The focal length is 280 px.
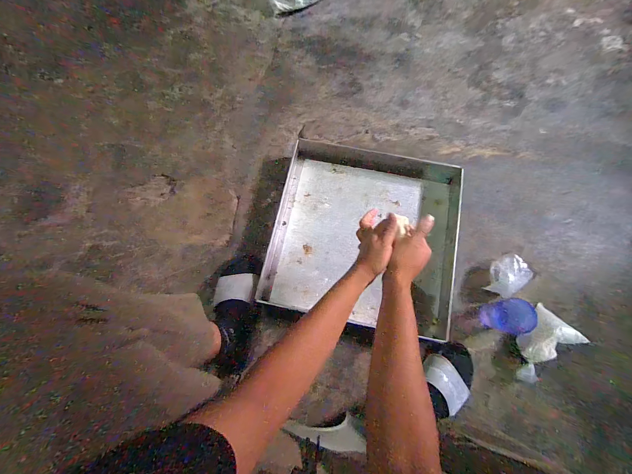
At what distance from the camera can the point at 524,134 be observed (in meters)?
0.860

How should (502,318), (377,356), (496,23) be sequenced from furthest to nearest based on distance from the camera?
(496,23) → (502,318) → (377,356)

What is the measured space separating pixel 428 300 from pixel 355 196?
0.336 m

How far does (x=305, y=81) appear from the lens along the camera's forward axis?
87.9cm

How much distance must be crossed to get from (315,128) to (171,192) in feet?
1.491

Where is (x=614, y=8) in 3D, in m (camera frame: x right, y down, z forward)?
(0.971, -0.741, 0.906)

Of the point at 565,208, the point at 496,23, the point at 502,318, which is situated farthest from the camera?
the point at 496,23

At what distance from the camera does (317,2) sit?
926 mm

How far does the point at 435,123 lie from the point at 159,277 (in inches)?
34.36

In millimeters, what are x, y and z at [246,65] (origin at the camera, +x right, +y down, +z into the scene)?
(-220, -547, 887)

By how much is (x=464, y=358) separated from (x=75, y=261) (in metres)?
0.985

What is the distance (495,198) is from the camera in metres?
0.772

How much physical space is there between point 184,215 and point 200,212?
0.043 m

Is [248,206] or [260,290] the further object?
[248,206]

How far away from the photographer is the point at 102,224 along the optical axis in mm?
757

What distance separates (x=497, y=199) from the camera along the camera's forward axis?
0.772 m

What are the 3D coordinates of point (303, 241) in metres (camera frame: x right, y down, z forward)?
(-0.034, 0.011, 0.751)

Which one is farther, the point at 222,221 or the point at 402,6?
the point at 402,6

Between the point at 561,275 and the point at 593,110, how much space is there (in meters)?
0.561

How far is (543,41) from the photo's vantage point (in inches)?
35.45

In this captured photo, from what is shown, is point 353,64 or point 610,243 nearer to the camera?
point 610,243

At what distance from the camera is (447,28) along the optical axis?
91.4cm

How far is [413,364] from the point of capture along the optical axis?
41.3 centimetres
